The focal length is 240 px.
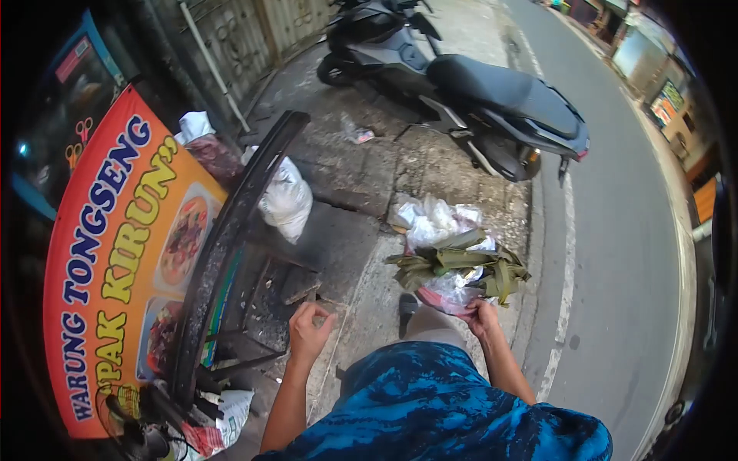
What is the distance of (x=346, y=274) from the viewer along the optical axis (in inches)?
53.35

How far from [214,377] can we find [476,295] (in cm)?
86.9

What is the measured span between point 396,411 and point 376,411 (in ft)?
0.077

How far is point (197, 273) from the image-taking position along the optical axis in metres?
0.627

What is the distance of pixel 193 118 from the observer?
67.0cm

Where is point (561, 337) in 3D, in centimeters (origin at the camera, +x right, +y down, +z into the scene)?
(126.2, 66.8, 106.4)

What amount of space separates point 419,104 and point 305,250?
44.29 inches

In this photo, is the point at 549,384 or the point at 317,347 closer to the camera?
the point at 317,347

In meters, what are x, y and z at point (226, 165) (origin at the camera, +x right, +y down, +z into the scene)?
(-0.586, -0.289, 0.807)

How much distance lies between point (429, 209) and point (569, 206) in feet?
5.529

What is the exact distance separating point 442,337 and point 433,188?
1.185 meters

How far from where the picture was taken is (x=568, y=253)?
130.1cm

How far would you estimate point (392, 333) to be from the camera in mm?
1262

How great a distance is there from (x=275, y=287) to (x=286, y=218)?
41.4cm

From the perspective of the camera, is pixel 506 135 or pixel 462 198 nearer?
pixel 506 135

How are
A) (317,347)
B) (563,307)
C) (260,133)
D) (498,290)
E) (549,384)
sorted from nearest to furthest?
(317,347) < (498,290) < (549,384) < (563,307) < (260,133)

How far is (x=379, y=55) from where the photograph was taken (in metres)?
0.998

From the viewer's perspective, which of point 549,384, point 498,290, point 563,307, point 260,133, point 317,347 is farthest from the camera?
point 260,133

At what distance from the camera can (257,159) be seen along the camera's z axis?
748 mm

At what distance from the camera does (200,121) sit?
2.329ft

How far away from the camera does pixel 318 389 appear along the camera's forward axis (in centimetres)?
114.6

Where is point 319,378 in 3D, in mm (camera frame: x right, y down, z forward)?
(-290, 824, 1166)

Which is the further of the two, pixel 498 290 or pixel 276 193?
pixel 276 193
